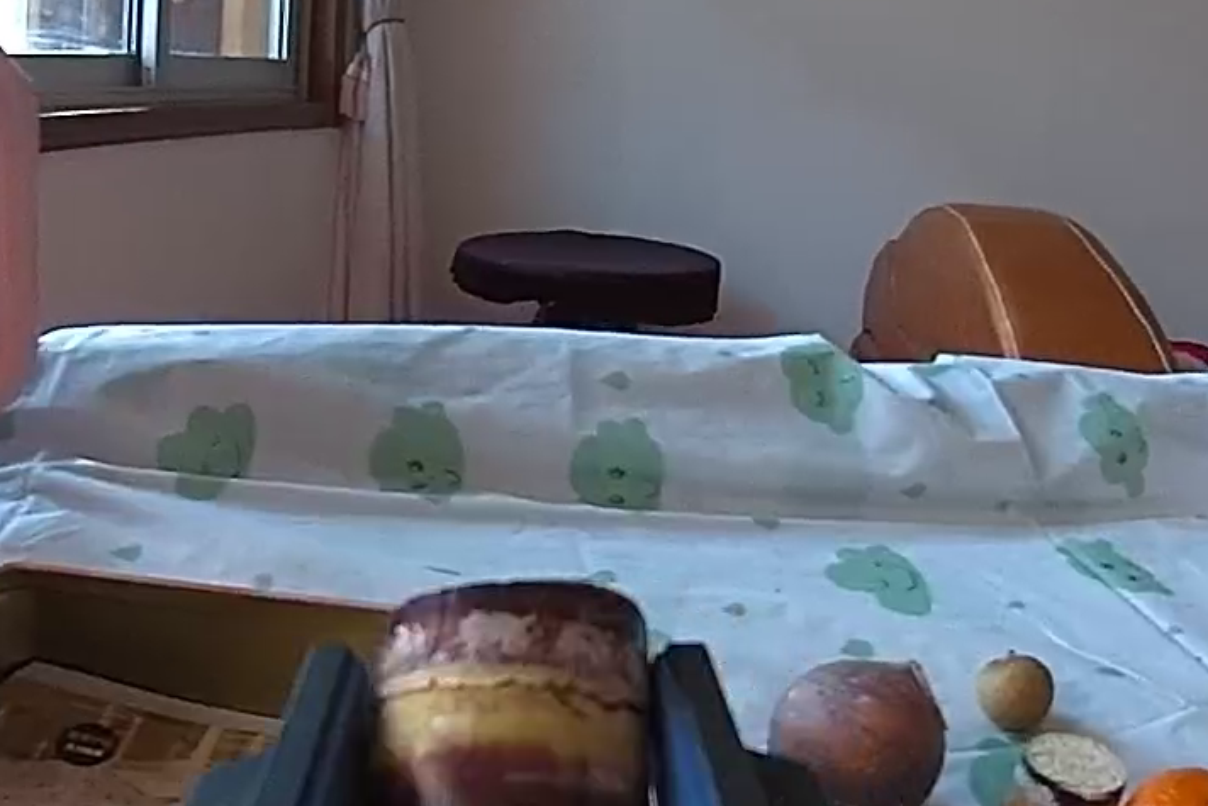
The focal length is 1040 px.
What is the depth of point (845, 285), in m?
2.547
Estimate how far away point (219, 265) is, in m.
2.022
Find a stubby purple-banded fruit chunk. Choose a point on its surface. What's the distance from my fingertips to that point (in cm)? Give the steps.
Where the fingertips would meet: pixel (504, 682), depth ≈ 13.1 cm
Stubby purple-banded fruit chunk: pixel (513, 730), depth ≈ 10.1 cm
Ahead = object depth − fingertip depth = 10.1 − 13.1 = -3.0 cm
Right of the fingertips ≈ 0.1 cm
Down from the fingertips ≈ -0.3 cm
Distance = √(ahead² + right² + down²) = √((-3.0)² + 0.1² + (-0.3)²) = 3.0 cm
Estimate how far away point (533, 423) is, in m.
0.487
